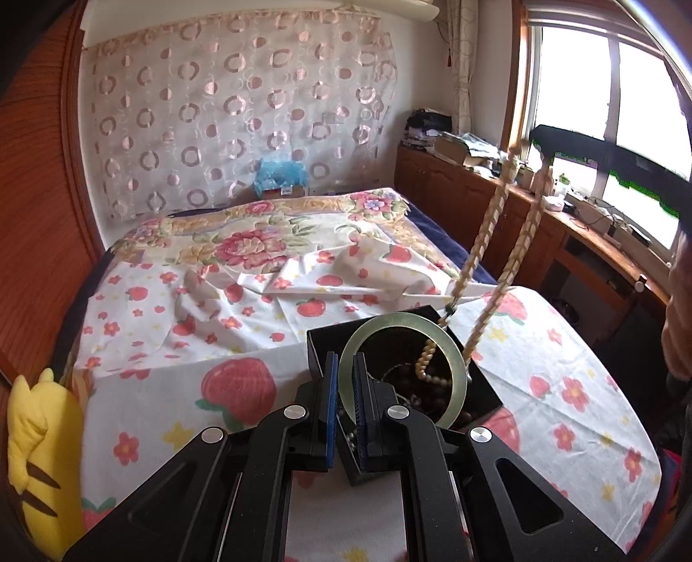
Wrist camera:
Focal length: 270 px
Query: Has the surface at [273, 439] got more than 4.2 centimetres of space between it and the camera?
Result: Yes.
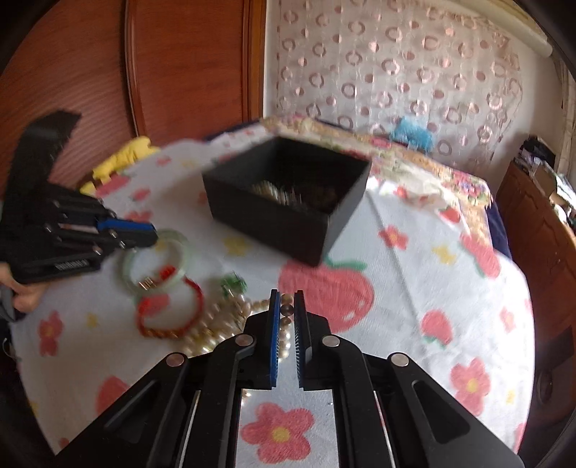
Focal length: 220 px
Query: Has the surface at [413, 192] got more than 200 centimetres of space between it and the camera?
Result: No.
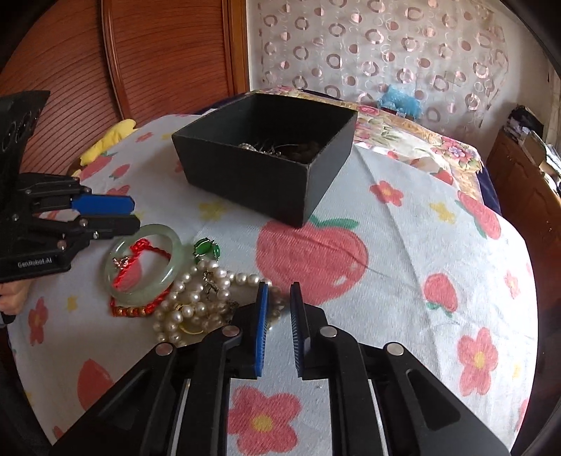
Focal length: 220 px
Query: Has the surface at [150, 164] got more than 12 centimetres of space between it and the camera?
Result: Yes.
